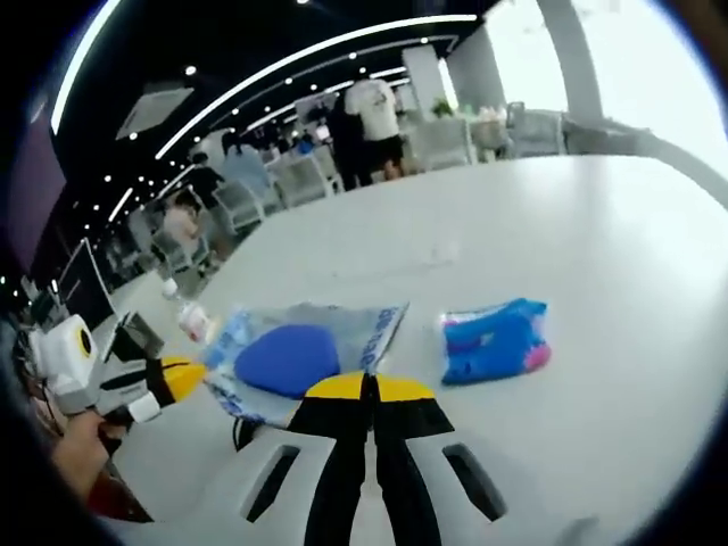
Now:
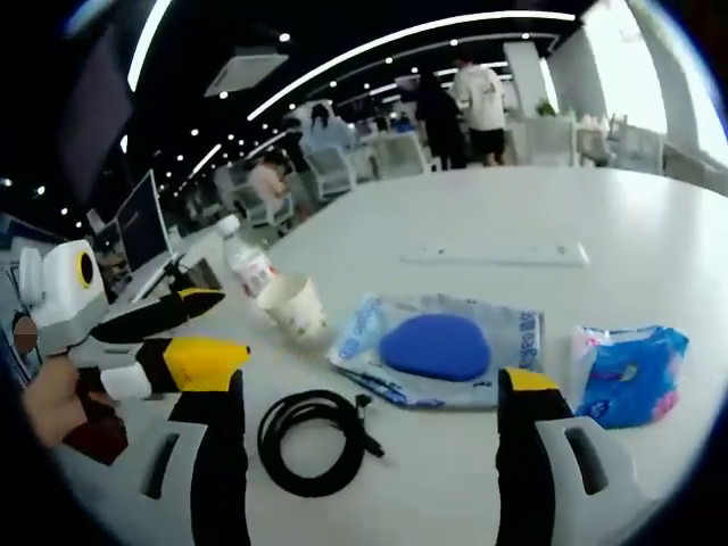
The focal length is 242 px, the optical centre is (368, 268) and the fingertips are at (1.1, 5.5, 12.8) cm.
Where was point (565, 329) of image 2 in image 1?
[430, 317]
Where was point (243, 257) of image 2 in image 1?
[186, 311]
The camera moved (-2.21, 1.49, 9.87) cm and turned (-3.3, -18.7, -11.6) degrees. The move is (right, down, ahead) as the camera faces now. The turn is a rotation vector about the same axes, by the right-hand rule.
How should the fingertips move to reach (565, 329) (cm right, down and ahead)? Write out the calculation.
In image 1: (430, 317)
Lens distortion: too large to triangulate
Estimated depth ~ 17.9 cm
Right of the camera ~ 20.1 cm
Down from the camera ~ 6.2 cm
Offset = (right, down, depth) - fingertips = (20.1, 6.2, 17.9) - (1.1, 5.5, 12.8) = (19.0, 0.7, 5.1) cm
Between the fingers? no
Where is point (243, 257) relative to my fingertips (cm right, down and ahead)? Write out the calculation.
In image 1: (186, 311)
Lens distortion: too large to triangulate
Estimated depth ~ 28.5 cm
Right of the camera ~ -16.2 cm
Down from the camera ~ -1.5 cm
Offset = (right, down, depth) - fingertips = (-16.2, -1.5, 28.5) - (1.1, 5.5, 12.8) = (-17.3, -7.0, 15.7) cm
Between the fingers? no
